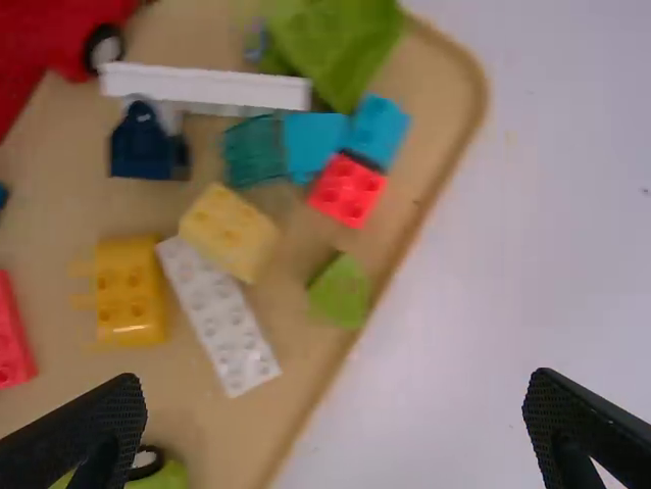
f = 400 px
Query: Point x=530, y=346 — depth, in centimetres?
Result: 24.3 centimetres
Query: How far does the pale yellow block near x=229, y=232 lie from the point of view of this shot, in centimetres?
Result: 21.4 centimetres
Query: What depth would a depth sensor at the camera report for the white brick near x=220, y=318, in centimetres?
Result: 22.8 centimetres
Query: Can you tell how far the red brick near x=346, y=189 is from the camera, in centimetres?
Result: 21.3 centimetres
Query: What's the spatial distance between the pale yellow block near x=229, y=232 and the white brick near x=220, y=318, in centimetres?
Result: 5.1 centimetres
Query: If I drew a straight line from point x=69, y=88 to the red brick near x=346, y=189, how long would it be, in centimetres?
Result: 17.0 centimetres
